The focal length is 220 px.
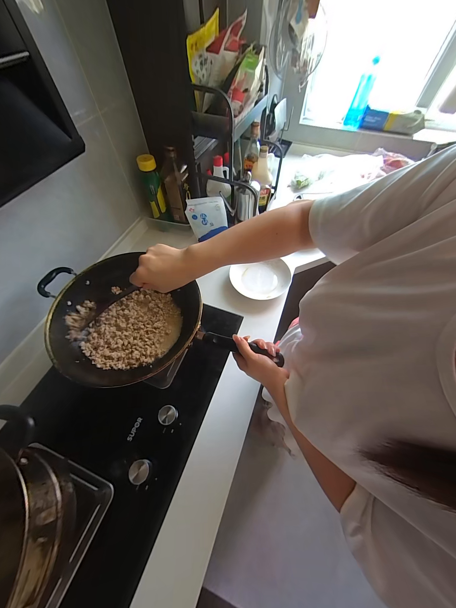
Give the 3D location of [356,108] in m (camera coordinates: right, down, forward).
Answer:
(0.597, -0.908, 1.004)

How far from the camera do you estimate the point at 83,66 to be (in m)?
0.47

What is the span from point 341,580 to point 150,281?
144.2cm

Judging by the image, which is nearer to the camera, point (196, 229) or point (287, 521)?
point (196, 229)

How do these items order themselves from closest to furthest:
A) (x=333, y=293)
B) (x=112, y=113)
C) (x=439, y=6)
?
(x=333, y=293) → (x=112, y=113) → (x=439, y=6)

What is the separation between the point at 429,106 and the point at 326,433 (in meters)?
1.41

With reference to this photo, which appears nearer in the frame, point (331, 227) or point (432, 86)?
point (331, 227)

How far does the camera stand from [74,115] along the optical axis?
0.55 m

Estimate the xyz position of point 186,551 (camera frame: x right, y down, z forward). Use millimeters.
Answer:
(-87, 522, 456)

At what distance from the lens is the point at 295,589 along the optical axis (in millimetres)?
861

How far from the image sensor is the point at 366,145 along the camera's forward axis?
1009mm

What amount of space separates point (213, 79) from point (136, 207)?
435mm

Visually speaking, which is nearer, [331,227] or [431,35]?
[331,227]

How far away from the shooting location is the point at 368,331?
0.24 meters

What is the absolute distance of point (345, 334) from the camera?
26.7 cm

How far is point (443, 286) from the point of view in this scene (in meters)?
0.19

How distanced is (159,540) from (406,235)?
2.172 feet

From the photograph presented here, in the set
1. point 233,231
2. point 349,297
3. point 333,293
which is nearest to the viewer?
point 349,297

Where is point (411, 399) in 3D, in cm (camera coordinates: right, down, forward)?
(16.0, 8.3, 18.9)

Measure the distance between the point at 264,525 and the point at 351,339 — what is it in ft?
4.11

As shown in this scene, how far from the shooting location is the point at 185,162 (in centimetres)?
69.1

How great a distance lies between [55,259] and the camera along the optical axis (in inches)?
22.53

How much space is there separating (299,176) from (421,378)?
1.03m
